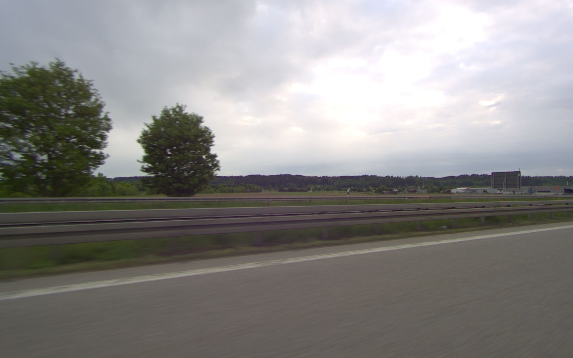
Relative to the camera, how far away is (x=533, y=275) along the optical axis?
17.7ft

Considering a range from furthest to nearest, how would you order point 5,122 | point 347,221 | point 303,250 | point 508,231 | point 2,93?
point 5,122 > point 2,93 > point 508,231 > point 347,221 > point 303,250

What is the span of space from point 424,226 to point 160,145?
21087mm

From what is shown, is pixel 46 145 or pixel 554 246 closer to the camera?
pixel 554 246

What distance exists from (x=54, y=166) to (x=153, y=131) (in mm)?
7090

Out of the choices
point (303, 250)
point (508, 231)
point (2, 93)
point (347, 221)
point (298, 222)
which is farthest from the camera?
point (2, 93)

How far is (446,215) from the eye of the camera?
10974 mm

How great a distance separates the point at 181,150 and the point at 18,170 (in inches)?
423

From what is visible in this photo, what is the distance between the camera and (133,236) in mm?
5944

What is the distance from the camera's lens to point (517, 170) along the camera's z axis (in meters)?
48.0

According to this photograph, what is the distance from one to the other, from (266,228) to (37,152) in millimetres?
23696

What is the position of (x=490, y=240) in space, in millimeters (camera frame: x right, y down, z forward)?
(5680, 1648, 8840)

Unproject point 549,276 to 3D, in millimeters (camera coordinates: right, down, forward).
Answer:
(4475, 1597, 5394)

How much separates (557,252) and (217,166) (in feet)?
80.0

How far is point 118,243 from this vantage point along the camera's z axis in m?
6.44

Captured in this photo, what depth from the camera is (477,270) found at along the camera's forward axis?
5701 millimetres

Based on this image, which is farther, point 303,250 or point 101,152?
point 101,152

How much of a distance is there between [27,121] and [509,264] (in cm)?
2649

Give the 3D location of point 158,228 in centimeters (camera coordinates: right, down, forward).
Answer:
(-252, 94, 620)

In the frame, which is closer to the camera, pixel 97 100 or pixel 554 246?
pixel 554 246

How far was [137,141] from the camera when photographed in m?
26.4

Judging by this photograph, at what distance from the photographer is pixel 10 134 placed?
924 inches

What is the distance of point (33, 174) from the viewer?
21.2m
